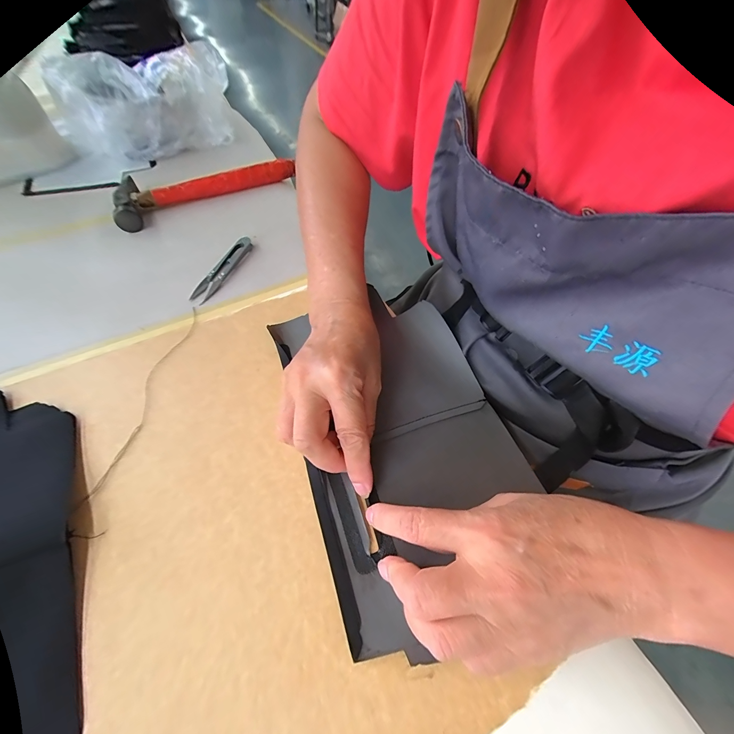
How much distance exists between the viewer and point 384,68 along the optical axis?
0.236 metres

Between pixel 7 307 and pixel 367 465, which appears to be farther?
pixel 7 307

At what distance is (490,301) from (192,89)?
0.557 m

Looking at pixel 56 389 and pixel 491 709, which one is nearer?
pixel 491 709

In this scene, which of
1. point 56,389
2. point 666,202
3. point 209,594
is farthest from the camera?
point 56,389

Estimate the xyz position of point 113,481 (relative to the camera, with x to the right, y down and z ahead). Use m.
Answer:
(-0.191, 0.086, 0.236)

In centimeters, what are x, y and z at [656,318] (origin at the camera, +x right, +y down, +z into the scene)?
(15.1, -2.5, 16.3)

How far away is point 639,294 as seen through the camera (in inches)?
6.52

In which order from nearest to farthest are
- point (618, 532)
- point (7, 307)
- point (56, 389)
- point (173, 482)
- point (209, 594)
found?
point (618, 532) < point (209, 594) < point (173, 482) < point (56, 389) < point (7, 307)

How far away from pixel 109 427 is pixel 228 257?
0.214m

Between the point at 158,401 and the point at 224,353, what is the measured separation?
2.70 inches

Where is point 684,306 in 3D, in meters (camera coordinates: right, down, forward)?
(0.156, -0.030, 0.154)

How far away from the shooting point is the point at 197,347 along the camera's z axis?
30.4 centimetres

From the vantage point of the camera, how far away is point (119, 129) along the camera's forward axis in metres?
0.436

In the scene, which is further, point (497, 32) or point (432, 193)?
point (432, 193)

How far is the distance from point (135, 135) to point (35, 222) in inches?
7.23

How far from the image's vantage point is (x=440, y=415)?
0.265m

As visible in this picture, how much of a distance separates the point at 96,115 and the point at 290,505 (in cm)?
56.4

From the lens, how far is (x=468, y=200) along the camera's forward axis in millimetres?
188

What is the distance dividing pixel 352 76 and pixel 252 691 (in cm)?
43.1

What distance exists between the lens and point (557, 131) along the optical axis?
0.162 meters

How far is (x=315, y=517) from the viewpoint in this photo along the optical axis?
0.226 meters

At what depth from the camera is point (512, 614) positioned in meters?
0.151
